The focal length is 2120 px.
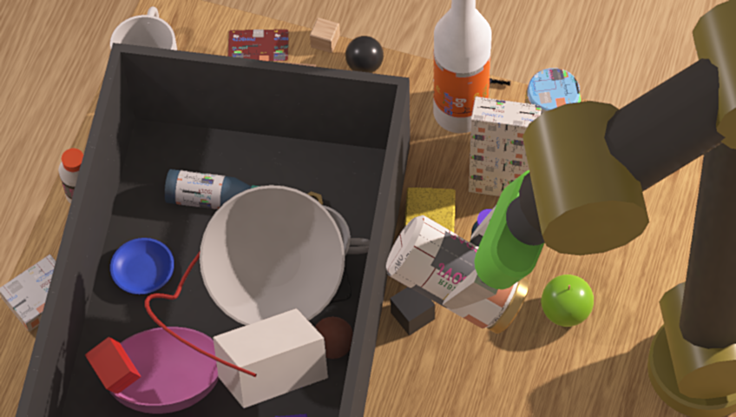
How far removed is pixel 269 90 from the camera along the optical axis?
2.849 m

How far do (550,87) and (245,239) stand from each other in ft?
1.499

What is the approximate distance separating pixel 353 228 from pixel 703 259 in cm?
59.3

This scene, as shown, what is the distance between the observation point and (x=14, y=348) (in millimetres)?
2796

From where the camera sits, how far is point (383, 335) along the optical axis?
2.793 m

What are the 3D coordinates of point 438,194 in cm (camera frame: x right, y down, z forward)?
(9.5, -1.9, 285.4)

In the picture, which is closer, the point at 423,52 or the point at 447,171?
the point at 447,171

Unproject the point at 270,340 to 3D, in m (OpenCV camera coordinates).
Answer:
(-0.120, 0.162, 2.607)

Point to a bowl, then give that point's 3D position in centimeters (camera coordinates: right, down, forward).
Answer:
(168, 370), at (-26.0, 21.1, 276.6)

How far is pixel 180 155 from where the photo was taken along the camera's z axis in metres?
2.936

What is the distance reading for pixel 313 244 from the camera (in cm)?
272.7

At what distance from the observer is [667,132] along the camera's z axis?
2118 mm

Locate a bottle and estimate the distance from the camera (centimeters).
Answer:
(201, 188), 285.8 centimeters

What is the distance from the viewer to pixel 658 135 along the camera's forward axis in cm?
211.9

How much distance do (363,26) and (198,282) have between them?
1.183m

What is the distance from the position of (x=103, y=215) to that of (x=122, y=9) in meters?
1.167

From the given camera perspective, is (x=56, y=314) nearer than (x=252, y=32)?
Yes

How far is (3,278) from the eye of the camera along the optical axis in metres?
3.666

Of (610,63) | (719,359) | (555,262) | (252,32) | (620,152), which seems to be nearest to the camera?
(620,152)
